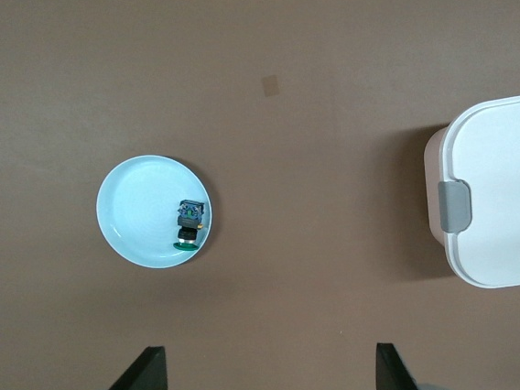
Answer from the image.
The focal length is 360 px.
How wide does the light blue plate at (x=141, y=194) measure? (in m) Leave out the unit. 0.185
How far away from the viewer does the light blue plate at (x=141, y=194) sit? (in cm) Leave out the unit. 58.3
